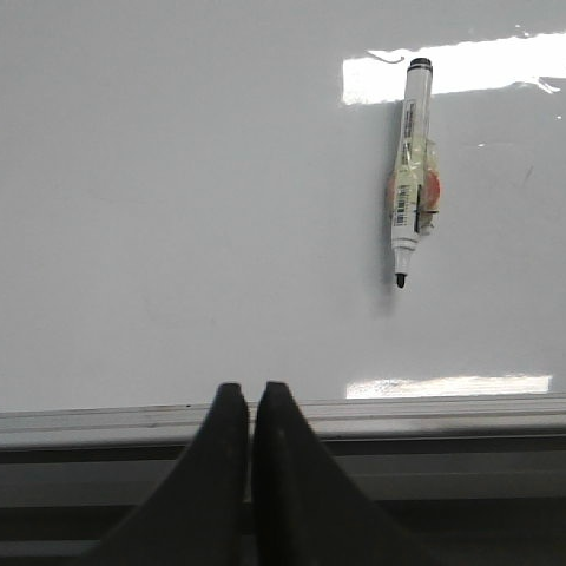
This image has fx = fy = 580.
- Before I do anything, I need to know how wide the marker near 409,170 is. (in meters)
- ~0.017 m
